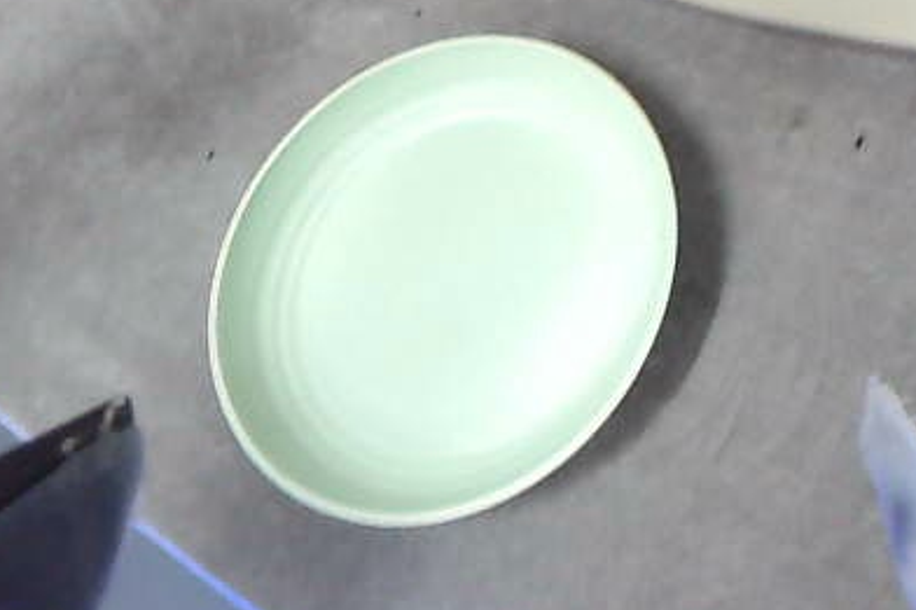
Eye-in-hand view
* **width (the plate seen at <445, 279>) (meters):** 0.199
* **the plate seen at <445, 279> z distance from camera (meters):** 0.424
